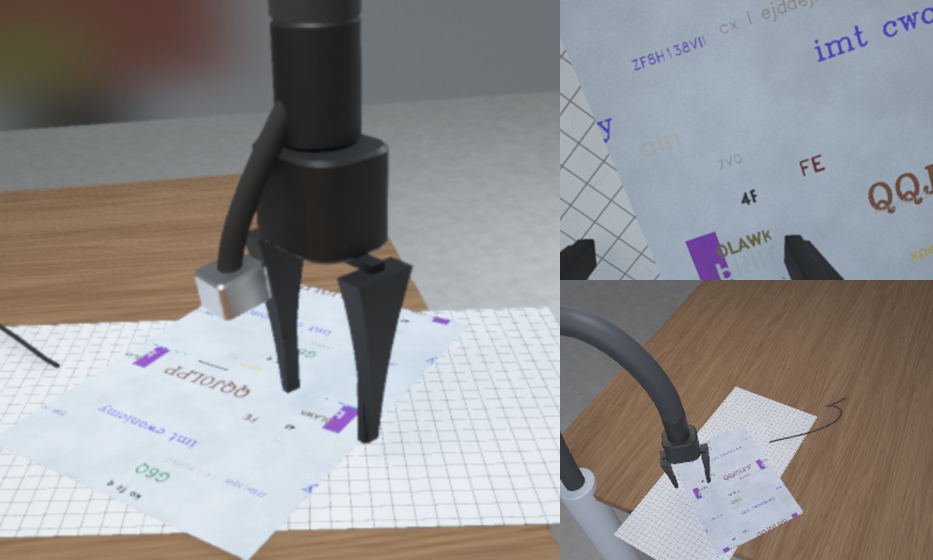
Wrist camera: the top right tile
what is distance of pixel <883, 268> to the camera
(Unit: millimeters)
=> Maybe 124 mm.
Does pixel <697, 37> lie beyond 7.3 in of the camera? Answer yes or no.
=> No
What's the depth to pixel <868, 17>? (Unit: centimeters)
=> The camera is 10.6 cm from pixel <868, 17>.
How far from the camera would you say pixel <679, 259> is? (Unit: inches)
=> 4.5 in from the camera.
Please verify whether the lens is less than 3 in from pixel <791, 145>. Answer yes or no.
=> No
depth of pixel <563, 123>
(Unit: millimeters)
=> Close to 100 mm.
